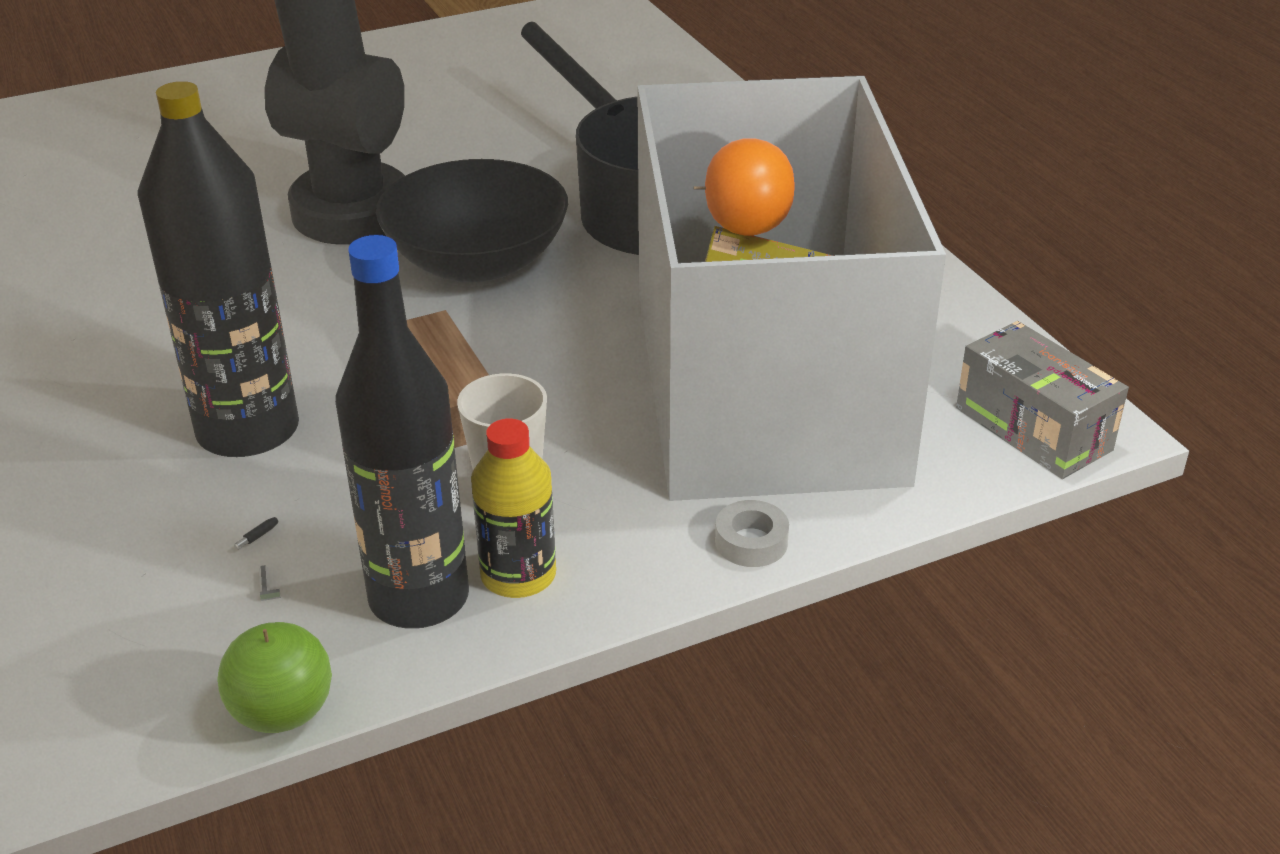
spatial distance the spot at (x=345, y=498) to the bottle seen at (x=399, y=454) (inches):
9
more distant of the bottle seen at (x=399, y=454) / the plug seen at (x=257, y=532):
plug
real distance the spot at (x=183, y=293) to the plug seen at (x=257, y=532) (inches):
8
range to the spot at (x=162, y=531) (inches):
47
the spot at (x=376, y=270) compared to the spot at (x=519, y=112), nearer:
spot at (x=376, y=270)
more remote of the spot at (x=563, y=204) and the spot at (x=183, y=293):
spot at (x=563, y=204)
